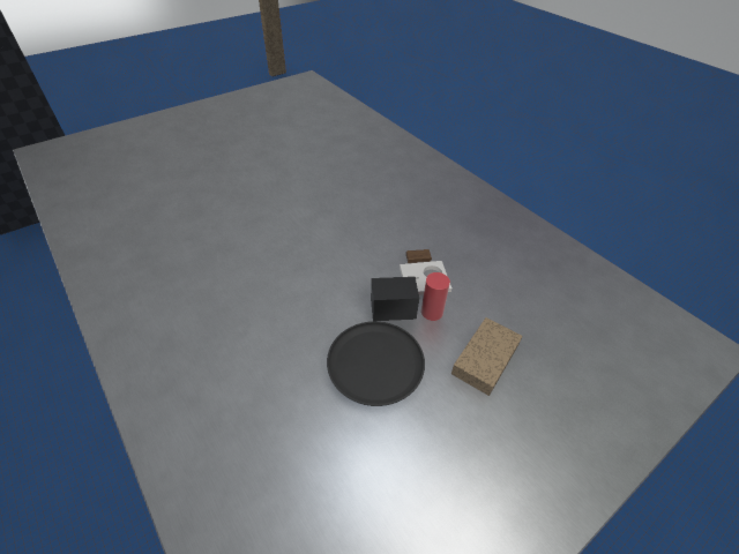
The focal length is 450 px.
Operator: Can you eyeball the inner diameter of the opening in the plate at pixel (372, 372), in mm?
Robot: 162 millimeters
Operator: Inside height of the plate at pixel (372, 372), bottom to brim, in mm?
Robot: 11 millimeters
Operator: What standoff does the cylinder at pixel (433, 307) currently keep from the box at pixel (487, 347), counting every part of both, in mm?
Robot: 73 millimeters
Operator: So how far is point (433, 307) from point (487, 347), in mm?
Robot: 120 millimeters
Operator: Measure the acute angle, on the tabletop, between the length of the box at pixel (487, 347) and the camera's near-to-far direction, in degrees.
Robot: 34°
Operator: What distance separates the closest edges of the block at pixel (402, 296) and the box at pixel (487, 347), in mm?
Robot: 110 millimeters
